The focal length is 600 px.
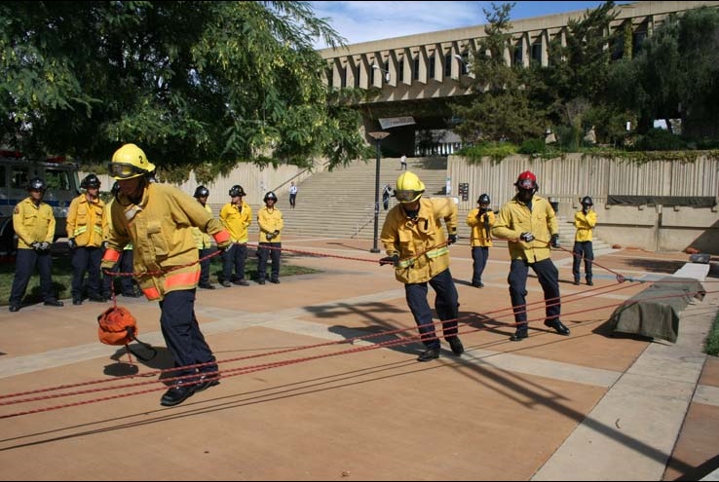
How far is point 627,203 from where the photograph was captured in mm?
26469

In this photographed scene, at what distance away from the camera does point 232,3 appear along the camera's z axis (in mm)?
12023

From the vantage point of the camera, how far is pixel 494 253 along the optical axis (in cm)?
2181

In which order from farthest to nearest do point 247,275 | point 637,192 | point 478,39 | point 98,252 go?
point 478,39
point 637,192
point 247,275
point 98,252

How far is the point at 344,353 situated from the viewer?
21.6 ft

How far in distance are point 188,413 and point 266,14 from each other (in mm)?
10838

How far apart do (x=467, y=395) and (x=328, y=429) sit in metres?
1.42

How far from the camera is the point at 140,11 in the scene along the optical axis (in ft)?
38.2

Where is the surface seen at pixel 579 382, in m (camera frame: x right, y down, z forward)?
(2.05, 1.32, 5.64)

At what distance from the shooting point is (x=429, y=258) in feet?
21.0

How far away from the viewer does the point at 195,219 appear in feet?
17.0

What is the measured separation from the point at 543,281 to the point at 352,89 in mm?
11151

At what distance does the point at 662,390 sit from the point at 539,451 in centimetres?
206

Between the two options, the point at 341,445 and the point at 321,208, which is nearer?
the point at 341,445

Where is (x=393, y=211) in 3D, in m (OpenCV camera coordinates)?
(0.37, -0.32, 6.63)

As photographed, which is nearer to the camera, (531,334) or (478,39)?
(531,334)

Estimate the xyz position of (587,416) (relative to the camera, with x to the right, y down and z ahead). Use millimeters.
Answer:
(1775, 1362, 4691)

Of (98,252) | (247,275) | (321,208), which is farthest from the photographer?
(321,208)

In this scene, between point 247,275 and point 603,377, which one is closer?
point 603,377

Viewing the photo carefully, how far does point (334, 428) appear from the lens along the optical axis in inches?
174

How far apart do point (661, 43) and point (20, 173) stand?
30340 millimetres

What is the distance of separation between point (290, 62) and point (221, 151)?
2.51m

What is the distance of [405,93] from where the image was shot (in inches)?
1859
